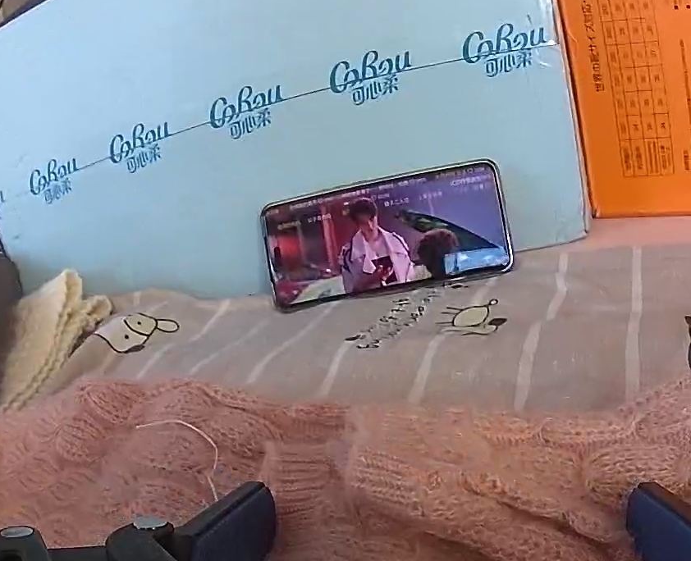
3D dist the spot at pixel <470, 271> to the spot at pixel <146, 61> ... 10.4 in
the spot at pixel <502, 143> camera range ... 14.7 in
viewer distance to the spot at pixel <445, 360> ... 10.4 in
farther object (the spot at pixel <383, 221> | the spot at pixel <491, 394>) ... The spot at pixel <383, 221>
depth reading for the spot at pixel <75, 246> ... 17.9 in
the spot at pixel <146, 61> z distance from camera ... 15.5 in
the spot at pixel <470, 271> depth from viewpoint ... 14.8 in
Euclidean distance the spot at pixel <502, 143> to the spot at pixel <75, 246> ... 12.9 in
